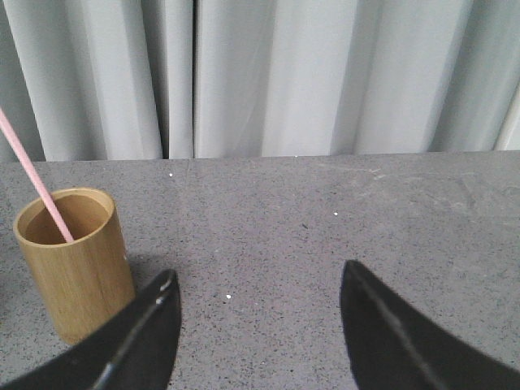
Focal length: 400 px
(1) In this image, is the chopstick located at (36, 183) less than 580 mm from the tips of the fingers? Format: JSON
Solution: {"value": true}
